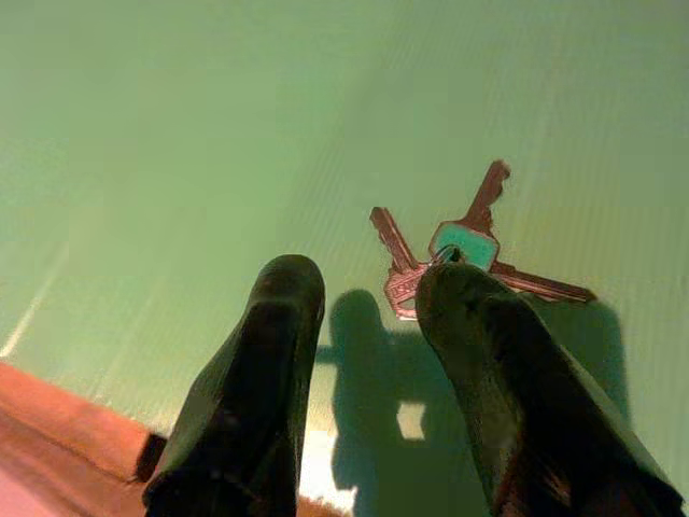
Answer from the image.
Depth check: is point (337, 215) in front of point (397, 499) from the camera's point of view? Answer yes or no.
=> no
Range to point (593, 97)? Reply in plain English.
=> 15.5 cm from the camera.
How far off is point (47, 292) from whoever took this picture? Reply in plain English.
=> It's roughly 16.8 cm from the lens.
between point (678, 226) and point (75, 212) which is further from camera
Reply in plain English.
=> Point (75, 212) is farther.
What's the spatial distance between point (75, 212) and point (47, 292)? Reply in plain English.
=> It's about 3.5 cm.
